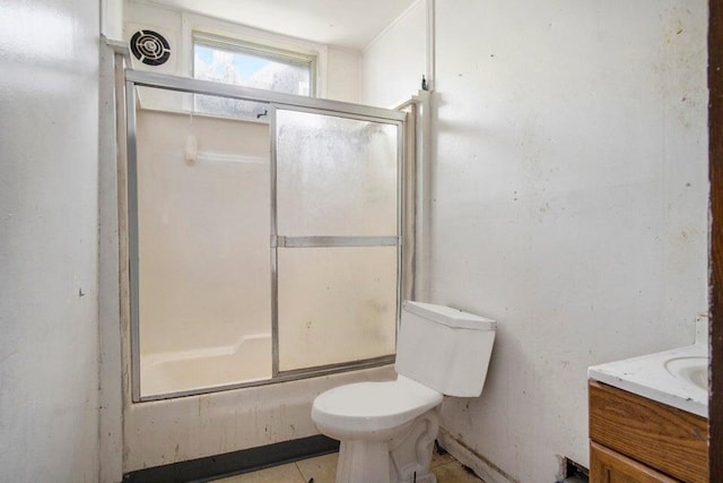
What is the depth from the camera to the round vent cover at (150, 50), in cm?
238.1
